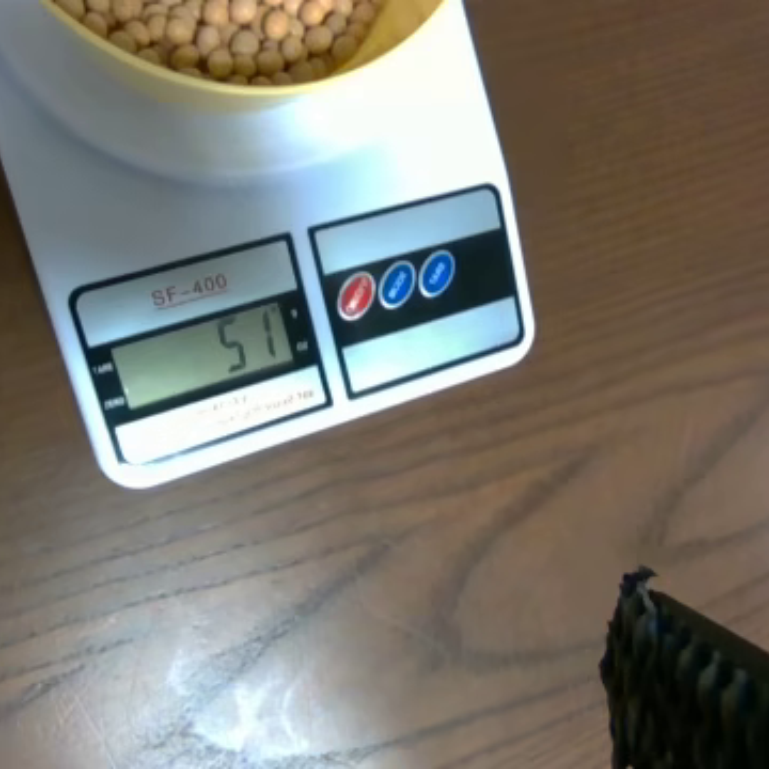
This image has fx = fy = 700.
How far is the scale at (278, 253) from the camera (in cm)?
21.9
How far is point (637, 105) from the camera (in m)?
0.269
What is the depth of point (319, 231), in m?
0.212
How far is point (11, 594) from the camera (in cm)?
21.1
